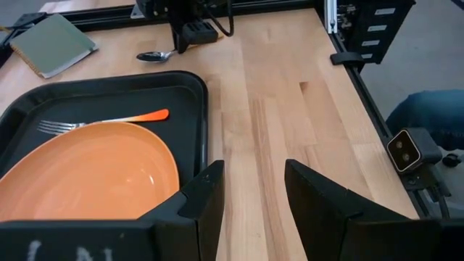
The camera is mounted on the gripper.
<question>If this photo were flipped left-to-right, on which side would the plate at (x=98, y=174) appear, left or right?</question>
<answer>right</answer>
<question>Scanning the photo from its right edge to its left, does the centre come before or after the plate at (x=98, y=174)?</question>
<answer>before</answer>
